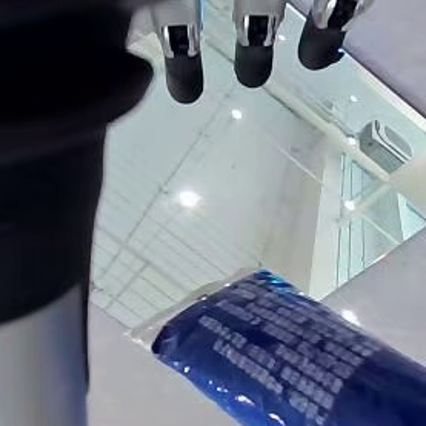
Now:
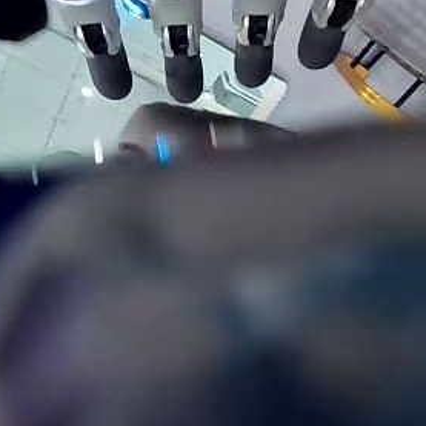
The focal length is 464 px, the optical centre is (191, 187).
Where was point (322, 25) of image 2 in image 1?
on the gripper
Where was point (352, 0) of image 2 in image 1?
on the gripper
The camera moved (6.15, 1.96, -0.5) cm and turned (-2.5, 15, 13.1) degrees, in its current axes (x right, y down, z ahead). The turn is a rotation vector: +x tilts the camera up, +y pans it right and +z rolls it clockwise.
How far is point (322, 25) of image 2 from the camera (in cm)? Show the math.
Same point in image 1: it moves with the camera, so can't triangulate
Estimated depth: about 14.7 cm
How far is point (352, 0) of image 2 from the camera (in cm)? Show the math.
Same point in image 1: it moves with the camera, so can't triangulate
Estimated depth: about 12.8 cm
